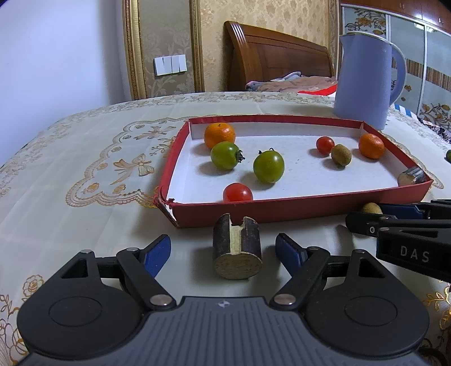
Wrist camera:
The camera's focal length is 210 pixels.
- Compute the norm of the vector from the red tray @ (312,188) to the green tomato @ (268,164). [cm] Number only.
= 5.8
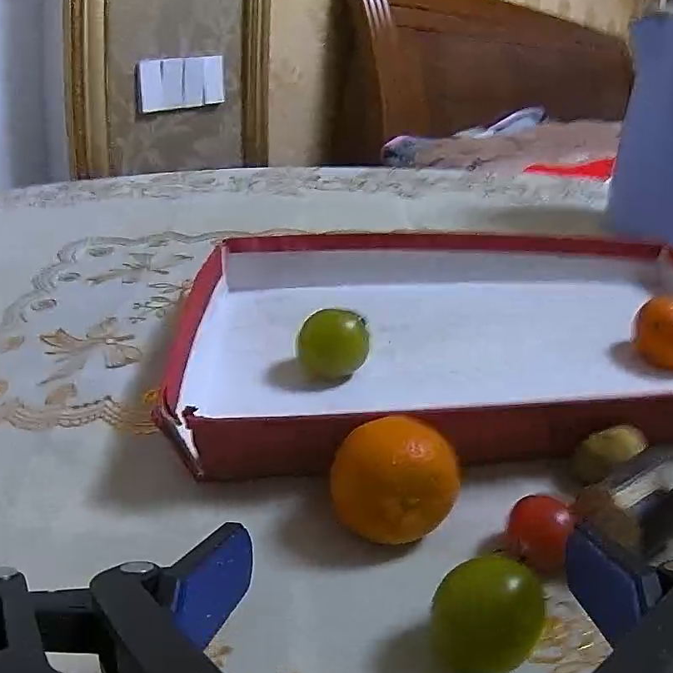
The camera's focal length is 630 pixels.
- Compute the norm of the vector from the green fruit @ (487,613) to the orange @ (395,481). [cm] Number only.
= 5.8
